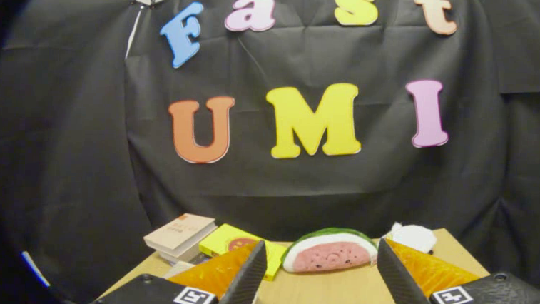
<question>Let me know the depth of pixel (337, 100).</question>
<answer>812 millimetres from the camera.</answer>
<question>What is the distance between the camera and the tabletop near (322, 296)?</question>
<answer>480 millimetres.</answer>
<question>is the camera less than 2000 millimetres away from pixel (271, 200)
Write 1 for yes and 0 for no.</question>
<answer>1</answer>
<question>Camera-to-pixel (458, 85) range?</question>
<answer>667 millimetres, roughly.</answer>
<question>does pixel (174, 11) exceed 1500 millimetres in distance from the camera
Write 1 for yes and 0 for no.</question>
<answer>0</answer>
<question>distance from camera to pixel (465, 120)?</question>
<answer>It's 684 millimetres away.</answer>
